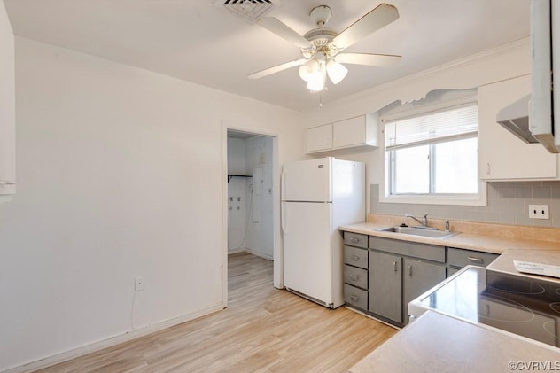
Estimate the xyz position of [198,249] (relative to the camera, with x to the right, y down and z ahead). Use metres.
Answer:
(-0.84, 0.65, 2.71)

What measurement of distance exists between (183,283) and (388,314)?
6.53ft

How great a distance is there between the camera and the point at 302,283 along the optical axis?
122 inches

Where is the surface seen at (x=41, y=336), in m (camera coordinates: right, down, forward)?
(-1.74, 1.09, 1.91)

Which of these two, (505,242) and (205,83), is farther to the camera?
(205,83)

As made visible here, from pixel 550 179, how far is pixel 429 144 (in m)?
1.07

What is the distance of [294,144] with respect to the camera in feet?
11.9

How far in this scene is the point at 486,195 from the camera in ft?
7.66

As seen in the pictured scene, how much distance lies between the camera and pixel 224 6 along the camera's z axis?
4.97ft

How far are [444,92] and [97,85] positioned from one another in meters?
3.16

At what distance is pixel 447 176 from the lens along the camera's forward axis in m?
2.66

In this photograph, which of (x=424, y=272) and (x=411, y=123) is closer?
(x=424, y=272)

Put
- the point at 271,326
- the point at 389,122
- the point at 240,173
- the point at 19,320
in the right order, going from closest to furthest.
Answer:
the point at 19,320 → the point at 271,326 → the point at 389,122 → the point at 240,173

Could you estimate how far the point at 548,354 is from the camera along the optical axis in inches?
25.9

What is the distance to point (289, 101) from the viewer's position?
3273 millimetres

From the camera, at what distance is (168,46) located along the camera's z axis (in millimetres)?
2011

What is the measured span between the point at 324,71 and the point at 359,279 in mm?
2051

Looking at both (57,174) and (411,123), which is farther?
(411,123)

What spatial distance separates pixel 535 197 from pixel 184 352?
3.08 metres

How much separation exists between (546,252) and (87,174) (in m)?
3.32

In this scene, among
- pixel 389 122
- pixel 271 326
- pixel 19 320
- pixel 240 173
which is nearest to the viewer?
pixel 19 320

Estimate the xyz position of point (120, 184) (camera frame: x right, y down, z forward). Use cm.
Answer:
(-138, -1, 226)

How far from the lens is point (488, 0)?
1.53 metres
